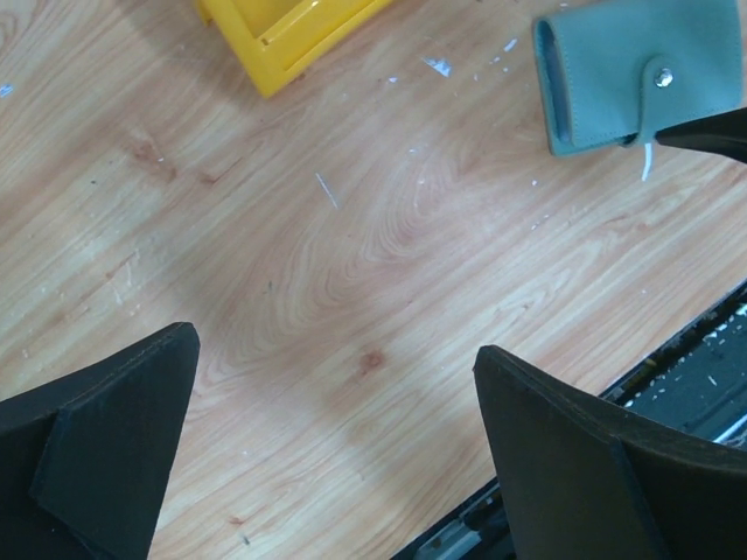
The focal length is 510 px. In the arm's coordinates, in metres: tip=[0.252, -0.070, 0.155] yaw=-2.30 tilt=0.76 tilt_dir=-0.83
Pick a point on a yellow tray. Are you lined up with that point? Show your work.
Yellow tray: at (281, 32)
Going straight down, the gripper lands at: (307, 287)
Error right in the picture ≈ -0.016 m
Error up in the picture ≈ 0.123 m
Picture right, in the arm's axes = (cos(yaw), sin(yaw)) = (cos(-2.30), sin(-2.30)) = (-0.666, -0.746)
Picture up, in the arm's axes = (-sin(yaw), cos(yaw)) = (0.746, -0.666)
Move = error right · picture right + error up · picture up = -0.016 · (-0.666, -0.746) + 0.123 · (0.746, -0.666) = (0.102, -0.070) m
Goal = tip + move = (0.252, -0.070) + (0.102, -0.070) = (0.354, -0.140) m
Distance to move = √(0.102² + (-0.070)²) = 0.124 m
Lined up (within 0.02 m)? 0.124 ≥ 0.02, so no
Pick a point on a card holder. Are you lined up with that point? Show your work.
Card holder: at (639, 57)
Going straight down, the gripper lands at: (307, 287)
Error right in the picture ≈ 0.174 m
Error up in the picture ≈ 0.129 m
Picture right, in the arm's axes = (cos(yaw), sin(yaw)) = (cos(-2.30), sin(-2.30)) = (-0.666, -0.746)
Picture up, in the arm's axes = (-sin(yaw), cos(yaw)) = (0.746, -0.666)
Move = error right · picture right + error up · picture up = 0.174 · (-0.666, -0.746) + 0.129 · (0.746, -0.666) = (-0.020, -0.216) m
Goal = tip + move = (0.252, -0.070) + (-0.020, -0.216) = (0.232, -0.286) m
Distance to move = √((-0.020)² + (-0.216)²) = 0.217 m
Lined up (within 0.02 m)? 0.217 ≥ 0.02, so no
